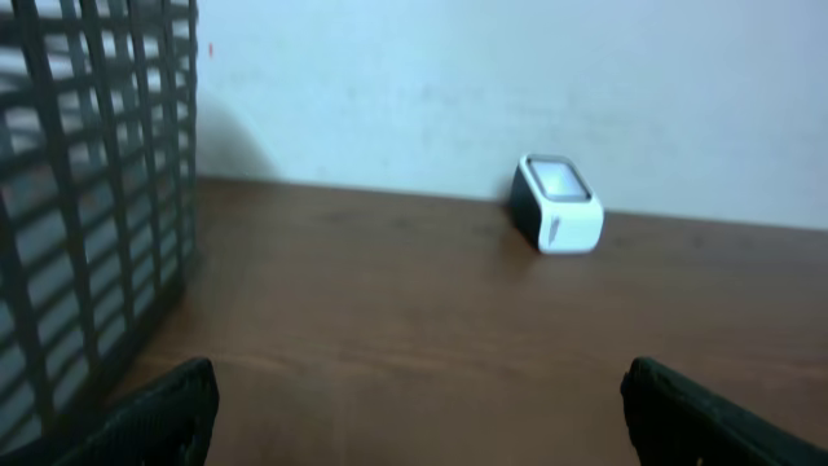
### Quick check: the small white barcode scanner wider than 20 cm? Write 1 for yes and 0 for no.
0

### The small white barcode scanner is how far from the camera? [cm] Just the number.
49.3

